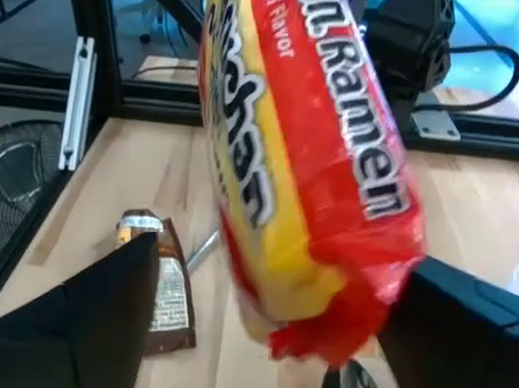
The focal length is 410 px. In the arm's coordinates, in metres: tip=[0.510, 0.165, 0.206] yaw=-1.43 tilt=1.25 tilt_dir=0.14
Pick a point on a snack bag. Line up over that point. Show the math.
Snack bag: at (320, 210)
Where the gripper would land: (265, 254)
Gap right in the image ≈ 0.006 m
Gap up in the image ≈ -0.022 m, ignoring height (the point only appears above the landing spot because of the viewpoint)
Image right, in the arm's axes = (cos(yaw), sin(yaw)) = (cos(-1.43), sin(-1.43)) = (0.140, -0.990)
Image up, in the arm's axes = (-sin(yaw), cos(yaw)) = (0.990, 0.140)
Move = gap right × image right + gap up × image up = 0.006 × (0.140, -0.990) + (-0.022) × (0.990, 0.140) = (-0.021, -0.009) m
Target = tip + move = (0.510, 0.165) + (-0.021, -0.009) = (0.489, 0.156) m
Distance to move = √((-0.021)² + (-0.009)²) = 0.023 m
Lined up before moving (within 0.02 m)? 0.023 ≥ 0.02, so no
